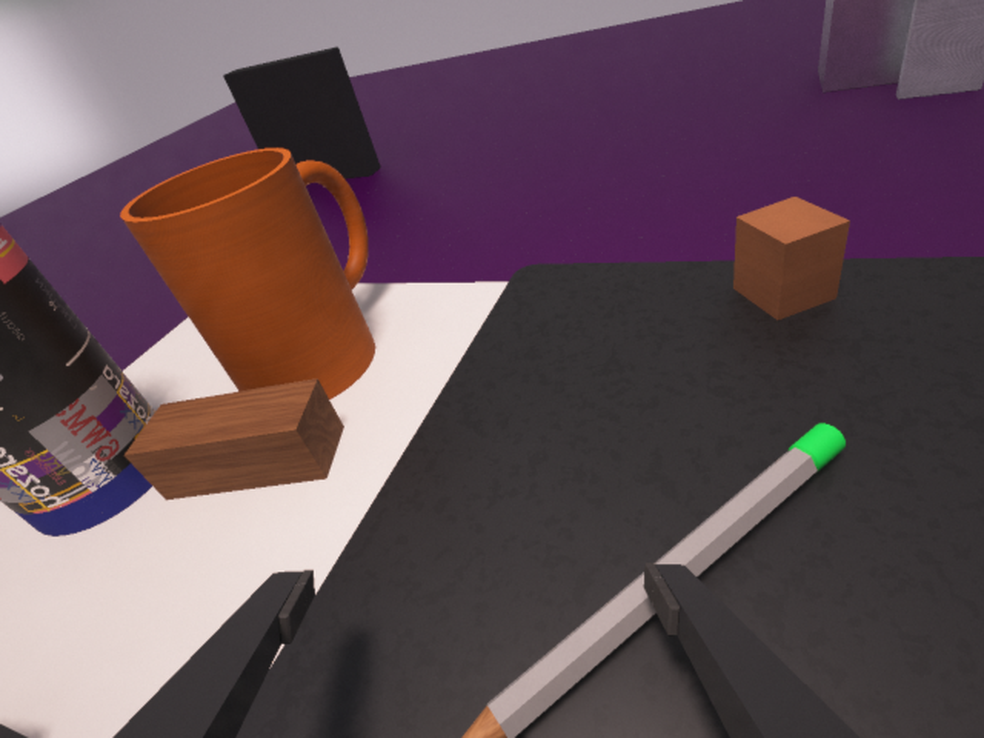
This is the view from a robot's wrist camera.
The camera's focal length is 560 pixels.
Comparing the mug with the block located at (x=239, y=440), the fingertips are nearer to the block.
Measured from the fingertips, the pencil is 40 mm away.
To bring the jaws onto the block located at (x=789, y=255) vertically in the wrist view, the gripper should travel 78 mm up.
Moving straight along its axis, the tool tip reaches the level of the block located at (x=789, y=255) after 87 mm.
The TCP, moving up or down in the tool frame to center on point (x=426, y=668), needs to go 32 mm down.
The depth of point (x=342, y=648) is 161 mm.
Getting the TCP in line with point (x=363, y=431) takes 48 mm left and 6 mm up.
